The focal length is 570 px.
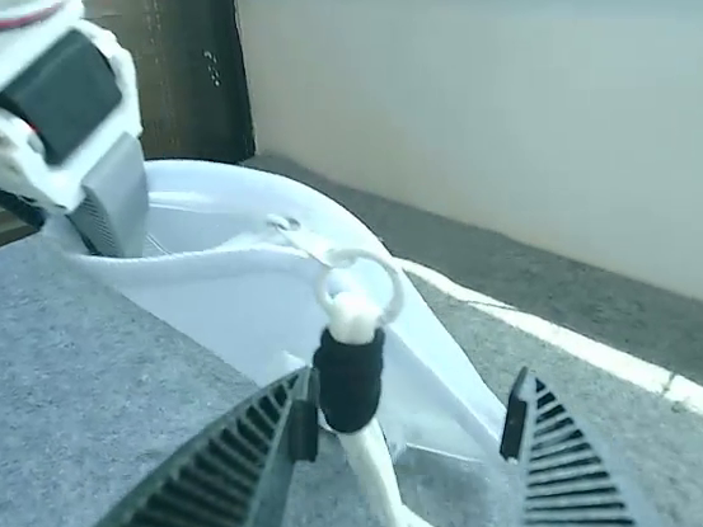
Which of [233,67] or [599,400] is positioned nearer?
[599,400]

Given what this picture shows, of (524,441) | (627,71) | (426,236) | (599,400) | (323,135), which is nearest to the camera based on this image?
(524,441)

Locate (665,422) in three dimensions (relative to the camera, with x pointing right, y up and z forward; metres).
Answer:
(0.184, -0.093, 0.334)

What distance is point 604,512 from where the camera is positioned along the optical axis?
8.2cm

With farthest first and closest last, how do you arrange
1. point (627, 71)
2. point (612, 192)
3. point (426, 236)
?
point (426, 236)
point (612, 192)
point (627, 71)

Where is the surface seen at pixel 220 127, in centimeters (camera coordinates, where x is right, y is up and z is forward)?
(-17.2, 17.9, 75.9)

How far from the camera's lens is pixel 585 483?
0.286 feet

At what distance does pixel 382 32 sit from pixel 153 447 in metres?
0.418

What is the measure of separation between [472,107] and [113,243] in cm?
38.8

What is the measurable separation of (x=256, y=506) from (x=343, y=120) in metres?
0.585

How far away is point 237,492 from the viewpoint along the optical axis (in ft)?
0.293

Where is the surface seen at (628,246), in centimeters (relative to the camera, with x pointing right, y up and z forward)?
(22.3, 1.3, 46.0)

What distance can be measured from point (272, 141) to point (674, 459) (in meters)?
0.587

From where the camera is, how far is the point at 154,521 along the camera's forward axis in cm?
8.1

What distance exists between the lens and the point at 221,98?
0.745 m

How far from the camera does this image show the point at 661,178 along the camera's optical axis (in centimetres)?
42.0

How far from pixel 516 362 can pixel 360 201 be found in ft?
0.976

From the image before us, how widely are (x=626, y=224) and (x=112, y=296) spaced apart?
42.8cm

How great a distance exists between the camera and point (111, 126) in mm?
175

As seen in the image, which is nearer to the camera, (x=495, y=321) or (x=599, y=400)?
(x=599, y=400)

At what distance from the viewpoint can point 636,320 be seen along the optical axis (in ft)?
1.371

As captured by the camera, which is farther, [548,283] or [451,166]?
[451,166]

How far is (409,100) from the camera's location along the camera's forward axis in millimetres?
560
